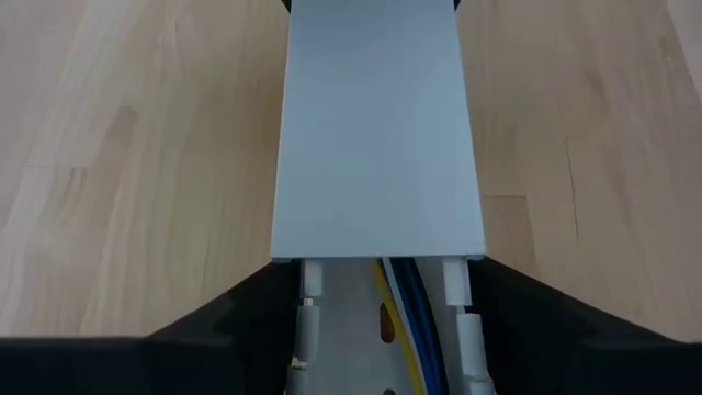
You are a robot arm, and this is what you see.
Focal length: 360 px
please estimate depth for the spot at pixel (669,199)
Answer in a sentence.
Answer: The camera sees the spot at pixel (669,199) at a depth of 14.4 centimetres.
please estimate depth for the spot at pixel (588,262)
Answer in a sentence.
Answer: The camera sees the spot at pixel (588,262) at a depth of 13.6 centimetres.
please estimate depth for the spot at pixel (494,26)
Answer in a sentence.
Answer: The camera sees the spot at pixel (494,26) at a depth of 17.6 centimetres.
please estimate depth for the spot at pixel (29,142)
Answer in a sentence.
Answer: The camera sees the spot at pixel (29,142) at a depth of 15.8 centimetres.
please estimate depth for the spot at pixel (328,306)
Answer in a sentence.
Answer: The camera sees the spot at pixel (328,306) at a depth of 12.3 centimetres.
